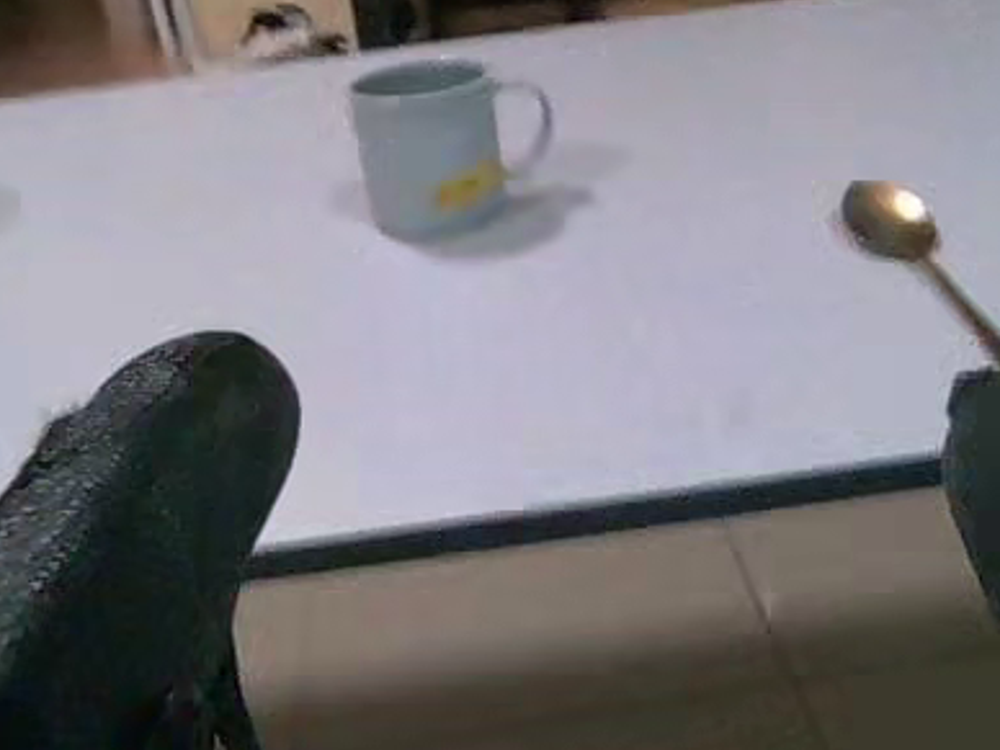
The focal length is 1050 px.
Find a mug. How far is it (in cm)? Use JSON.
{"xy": [434, 143], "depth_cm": 55.1}
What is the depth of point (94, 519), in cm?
6.8
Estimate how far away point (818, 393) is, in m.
0.416
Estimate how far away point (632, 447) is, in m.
0.397
